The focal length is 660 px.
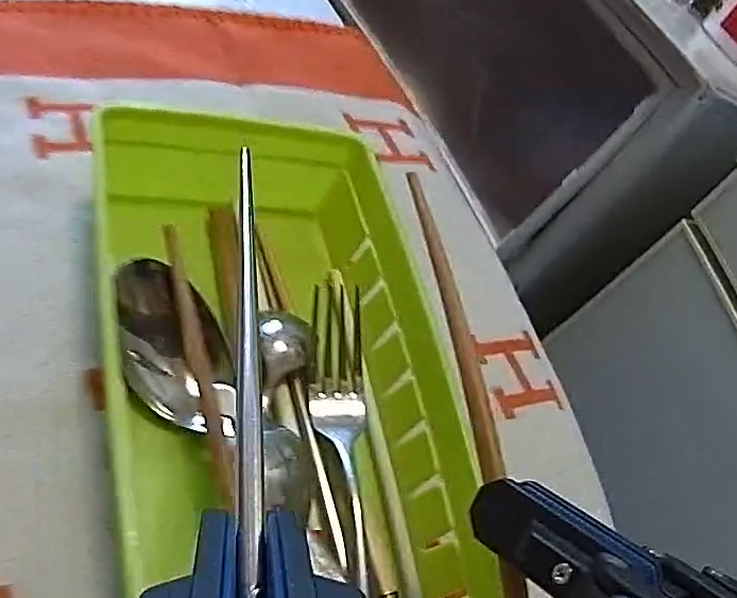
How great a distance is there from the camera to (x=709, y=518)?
0.53m

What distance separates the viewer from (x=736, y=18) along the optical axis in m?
0.62

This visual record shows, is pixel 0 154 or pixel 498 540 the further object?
pixel 0 154

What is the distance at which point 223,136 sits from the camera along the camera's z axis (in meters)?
0.26

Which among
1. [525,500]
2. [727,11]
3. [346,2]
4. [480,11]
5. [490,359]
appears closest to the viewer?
[525,500]

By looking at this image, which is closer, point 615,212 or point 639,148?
point 639,148

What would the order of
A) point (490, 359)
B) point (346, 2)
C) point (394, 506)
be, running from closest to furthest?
point (394, 506) → point (490, 359) → point (346, 2)

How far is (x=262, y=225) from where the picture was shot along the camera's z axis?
0.29 metres

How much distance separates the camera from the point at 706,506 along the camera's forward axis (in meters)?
0.54

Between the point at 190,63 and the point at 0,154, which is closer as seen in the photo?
the point at 0,154

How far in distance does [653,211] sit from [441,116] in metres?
0.29

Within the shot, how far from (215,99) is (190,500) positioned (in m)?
0.21

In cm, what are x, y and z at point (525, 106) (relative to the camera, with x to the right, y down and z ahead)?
(18.2, -21.6, 70.1)

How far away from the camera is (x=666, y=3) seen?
66.3cm

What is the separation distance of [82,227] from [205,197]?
0.181 feet

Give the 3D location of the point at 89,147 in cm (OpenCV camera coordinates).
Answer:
(-12.3, -7.1, 27.0)

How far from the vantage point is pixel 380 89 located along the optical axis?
15.95 inches

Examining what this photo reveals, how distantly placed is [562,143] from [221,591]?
65.3 centimetres

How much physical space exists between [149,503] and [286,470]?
4.6cm

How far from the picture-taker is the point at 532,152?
0.70 m

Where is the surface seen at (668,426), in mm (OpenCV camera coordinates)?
(297, 114, 581)

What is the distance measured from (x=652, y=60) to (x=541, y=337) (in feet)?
1.24

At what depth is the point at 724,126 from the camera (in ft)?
1.82
